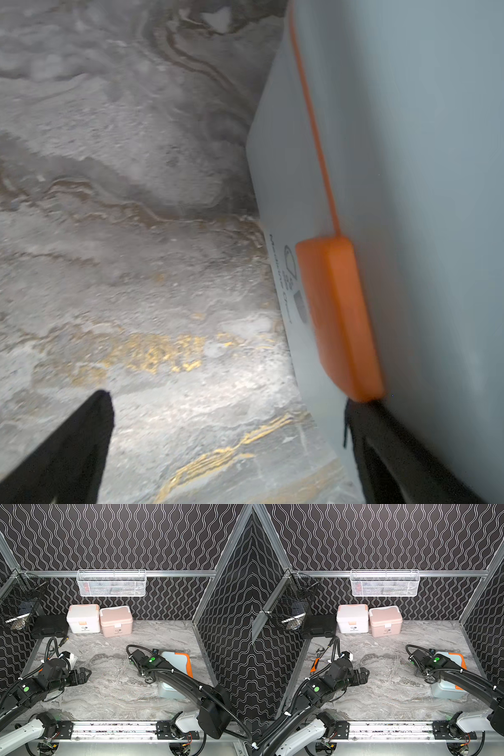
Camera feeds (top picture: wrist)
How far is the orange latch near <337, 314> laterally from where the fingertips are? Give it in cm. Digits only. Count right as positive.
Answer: +2.9
